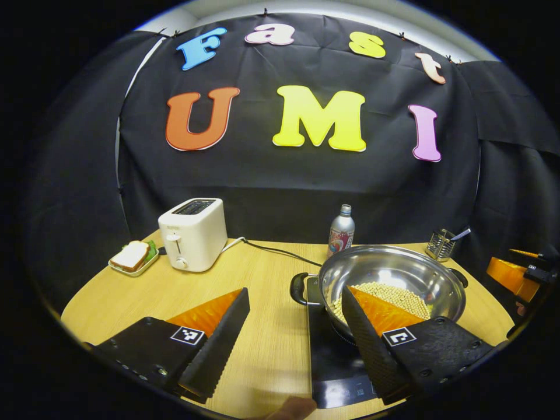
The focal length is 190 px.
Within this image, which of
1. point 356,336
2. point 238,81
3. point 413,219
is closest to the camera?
point 356,336

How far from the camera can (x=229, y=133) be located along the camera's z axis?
0.609 metres

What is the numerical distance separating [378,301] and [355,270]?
0.239 metres

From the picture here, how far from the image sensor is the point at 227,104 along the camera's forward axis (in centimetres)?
57.0

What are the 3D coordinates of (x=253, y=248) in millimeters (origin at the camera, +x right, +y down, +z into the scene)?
(-84, 134, 566)

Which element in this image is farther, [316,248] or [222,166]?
[222,166]

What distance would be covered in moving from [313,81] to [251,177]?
0.485 m

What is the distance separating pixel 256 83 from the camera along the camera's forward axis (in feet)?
1.795

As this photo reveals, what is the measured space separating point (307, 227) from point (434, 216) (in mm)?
566

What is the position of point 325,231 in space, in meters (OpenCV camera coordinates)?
(0.177, 0.095, 0.713)

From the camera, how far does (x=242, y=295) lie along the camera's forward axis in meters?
0.127

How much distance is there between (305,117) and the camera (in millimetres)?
591

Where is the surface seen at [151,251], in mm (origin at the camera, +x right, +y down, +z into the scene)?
(-379, 130, 437)

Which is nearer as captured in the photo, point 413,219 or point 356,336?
point 356,336

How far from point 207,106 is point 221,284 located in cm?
68.1

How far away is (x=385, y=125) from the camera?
1.875 feet

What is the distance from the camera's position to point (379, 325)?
0.072 metres

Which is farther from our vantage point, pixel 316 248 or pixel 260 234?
pixel 260 234

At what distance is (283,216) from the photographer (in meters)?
0.699

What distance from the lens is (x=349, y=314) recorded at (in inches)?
4.18

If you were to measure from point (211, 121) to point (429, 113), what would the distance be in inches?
34.95

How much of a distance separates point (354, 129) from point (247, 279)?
2.172 ft

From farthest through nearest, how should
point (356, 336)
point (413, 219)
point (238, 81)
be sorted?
1. point (413, 219)
2. point (238, 81)
3. point (356, 336)
